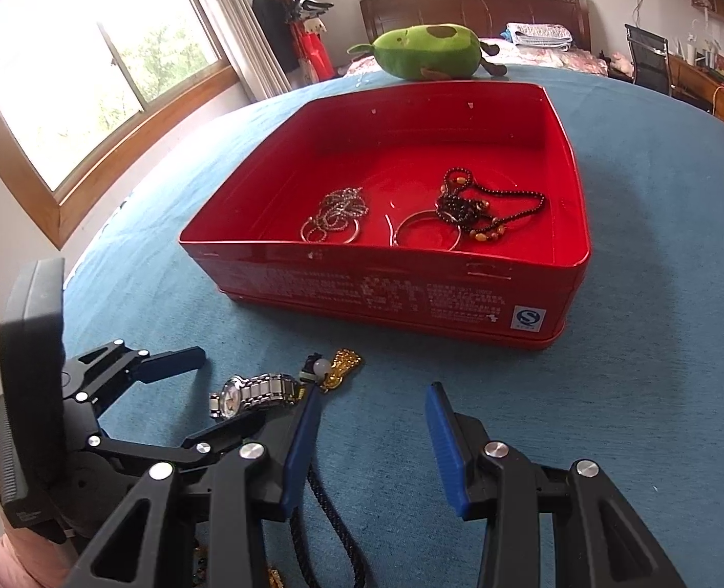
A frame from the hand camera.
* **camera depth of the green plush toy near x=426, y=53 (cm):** 38.6
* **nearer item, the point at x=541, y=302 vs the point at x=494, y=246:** point at x=541, y=302
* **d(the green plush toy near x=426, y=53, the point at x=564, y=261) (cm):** 43.6
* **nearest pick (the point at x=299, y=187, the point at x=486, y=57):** point at x=299, y=187
